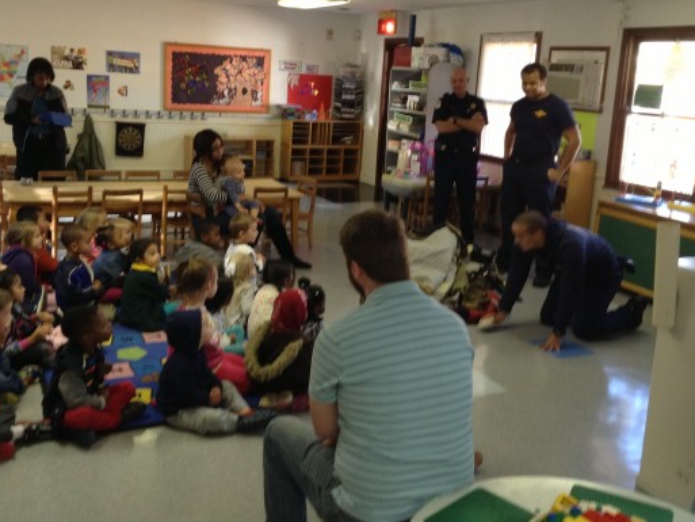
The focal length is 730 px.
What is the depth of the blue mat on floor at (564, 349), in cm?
463.3
